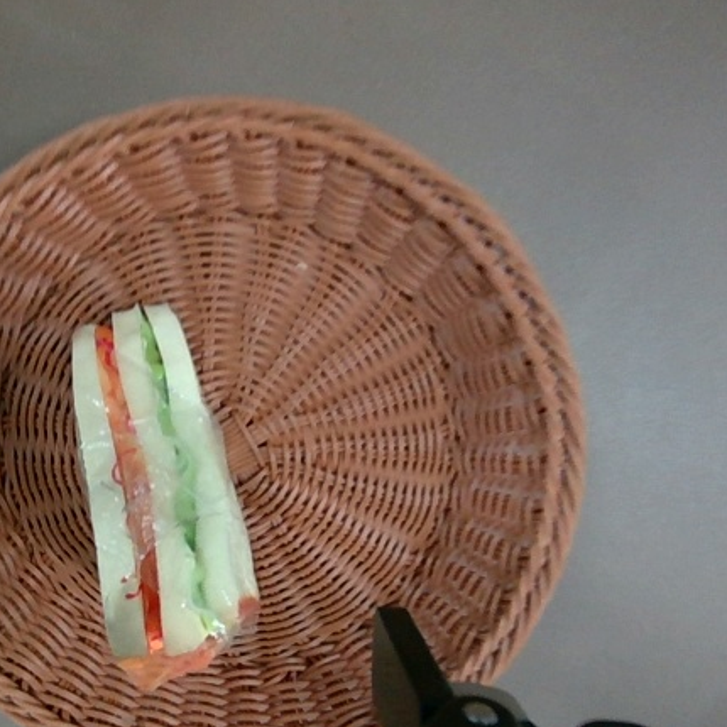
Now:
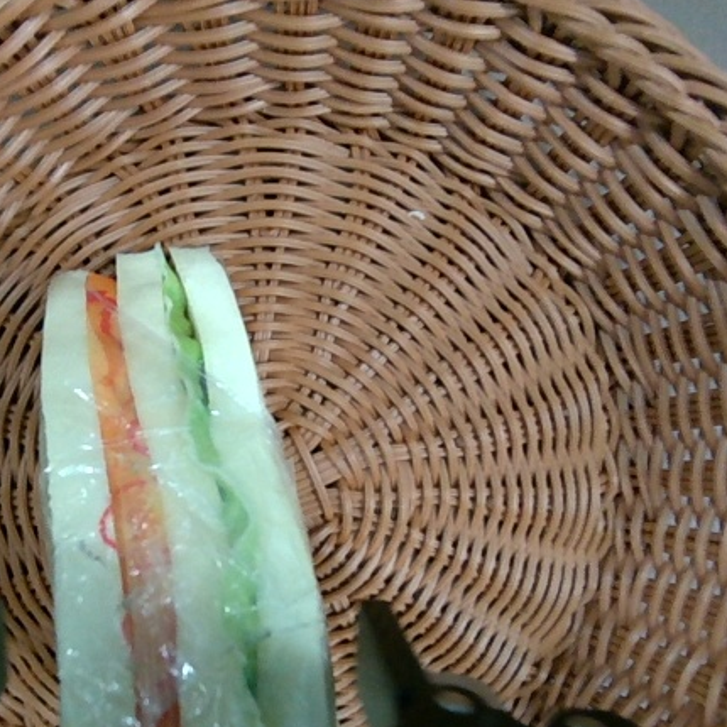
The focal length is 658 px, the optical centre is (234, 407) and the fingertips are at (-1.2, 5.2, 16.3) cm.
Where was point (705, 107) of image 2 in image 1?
[446, 202]
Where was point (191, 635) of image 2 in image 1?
[158, 520]
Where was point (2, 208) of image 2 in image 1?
[39, 287]
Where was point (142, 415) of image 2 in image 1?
[131, 411]
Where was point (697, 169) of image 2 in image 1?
[452, 236]
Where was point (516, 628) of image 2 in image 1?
[395, 528]
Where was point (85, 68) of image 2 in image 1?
[82, 204]
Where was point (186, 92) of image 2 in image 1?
[146, 205]
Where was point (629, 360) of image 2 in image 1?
[451, 348]
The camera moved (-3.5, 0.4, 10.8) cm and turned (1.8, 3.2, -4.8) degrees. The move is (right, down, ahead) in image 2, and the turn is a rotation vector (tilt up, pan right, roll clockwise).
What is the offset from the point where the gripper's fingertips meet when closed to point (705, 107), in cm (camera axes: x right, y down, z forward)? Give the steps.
In image 1: (446, 202)
Lens distortion: small
With the camera's turn undone = (446, 202) rotated by (-1.8, -3.2, 4.8) degrees = (420, 244)
Disparity in x = 420 - 705 = -285 px
Pixels from centre = 420 - 234 = 186 px
Depth = (focal length * move right - pixels from centre * move ahead) / disparity = (658 * (-3.5) - 186 * 10.8) / (-285) = (-2303 - 2008.8) / (-285) = -4311.8 / (-285) = 15.1 cm
Right of the camera = (x - centre x) * depth / focal length = (705 - 234) * 15.1 / 658 = 10.8 cm
Down from the camera = (y - centre y) * depth / focal length = (107 - 407) * 15.1 / 658 = -6.9 cm
Offset = (right, down, depth) - fingertips = (10.8, -6.9, 15.1) - (-1.2, 5.2, 16.3) = (12.0, -12.1, -1.2) cm
Between the fingers? no
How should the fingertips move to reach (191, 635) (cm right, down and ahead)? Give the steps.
In image 1: (158, 520)
Lens distortion: small
With the camera's turn undone = (158, 520) rotated by (-1.8, -3.2, 4.8) degrees = (110, 534)
Disparity in y = 534 - 635 = -101 px
Pixels from centre = 534 - 407 = 127 px
Depth = (focal length * move down - pixels from centre * move ahead) / disparity = (658 * 0.4 - 127 * 10.8) / (-101) = (263.2 - 1371.6) / (-101) = -1108.4 / (-101) = 11.0 cm
Right of the camera = (x - centre x) * depth / focal length = (191 - 234) * 11.0 / 658 = -0.7 cm
Down from the camera = (y - centre y) * depth / focal length = (635 - 407) * 11.0 / 658 = 3.8 cm
Offset = (right, down, depth) - fingertips = (-0.7, 3.8, 11.0) - (-1.2, 5.2, 16.3) = (0.5, -1.4, -5.3) cm
Between the fingers? no
